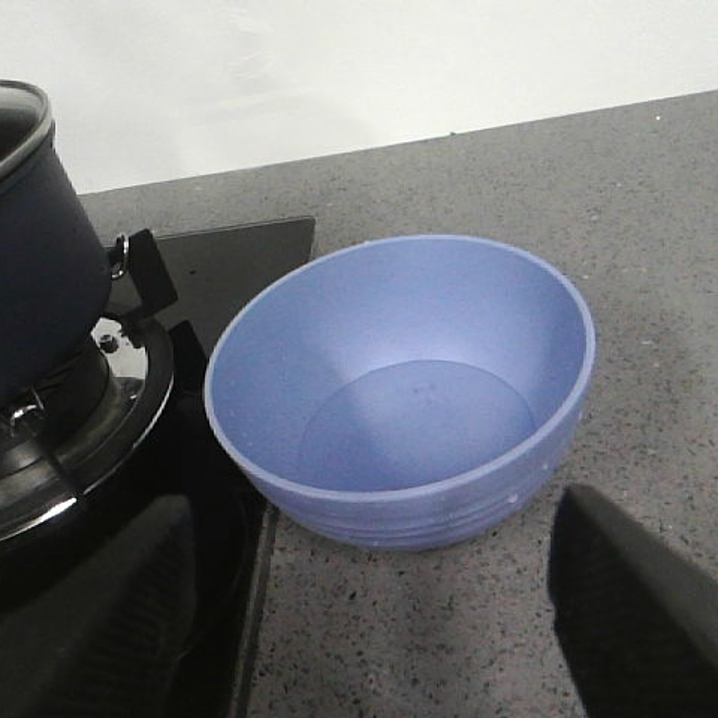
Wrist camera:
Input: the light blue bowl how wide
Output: 13.8 centimetres
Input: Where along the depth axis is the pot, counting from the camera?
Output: 28.1 centimetres
